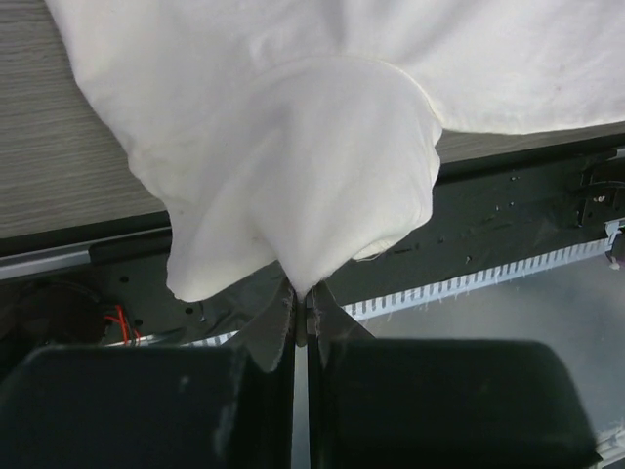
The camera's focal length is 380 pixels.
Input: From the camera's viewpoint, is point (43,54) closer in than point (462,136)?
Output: Yes
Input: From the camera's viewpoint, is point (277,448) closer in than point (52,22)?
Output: Yes
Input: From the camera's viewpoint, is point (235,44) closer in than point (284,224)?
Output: No
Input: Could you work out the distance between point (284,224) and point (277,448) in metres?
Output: 0.103 m
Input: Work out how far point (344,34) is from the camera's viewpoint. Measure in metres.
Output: 0.234 m
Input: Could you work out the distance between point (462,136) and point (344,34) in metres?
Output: 0.161 m
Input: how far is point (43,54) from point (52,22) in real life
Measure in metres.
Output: 0.019 m
